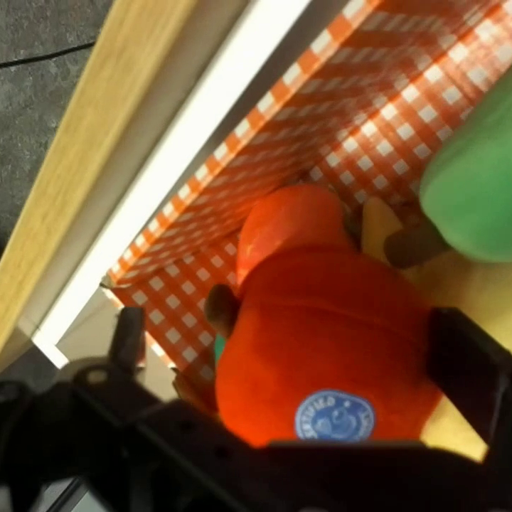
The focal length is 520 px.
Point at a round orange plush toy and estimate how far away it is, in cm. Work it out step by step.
Pixel: (321, 375)
Edges: (237, 316), (428, 309)
Size in the image = √((428 - 237)² + (316 - 309)²) = 191 px
Real size ≈ 5.7 cm
Distance = focal length × real size / size in the image = 520 × 5.7 / 191 = 15.5 cm
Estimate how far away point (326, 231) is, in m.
0.190
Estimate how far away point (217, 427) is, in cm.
9.2
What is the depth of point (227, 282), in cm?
23.9
